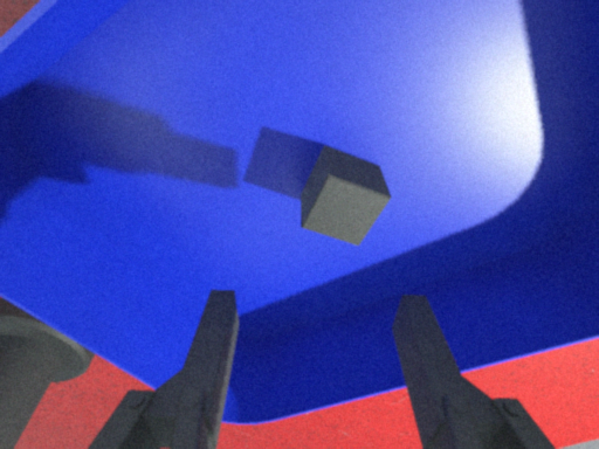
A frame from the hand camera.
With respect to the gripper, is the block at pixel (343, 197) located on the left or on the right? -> Easy: right.
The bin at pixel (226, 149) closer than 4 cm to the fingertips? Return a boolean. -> false
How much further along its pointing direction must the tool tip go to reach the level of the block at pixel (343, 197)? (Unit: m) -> Something like 0.046 m.
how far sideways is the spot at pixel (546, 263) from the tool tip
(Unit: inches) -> 5.6 in right, approximately.
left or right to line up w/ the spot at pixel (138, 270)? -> Left, that's it.
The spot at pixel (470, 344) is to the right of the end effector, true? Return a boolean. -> true
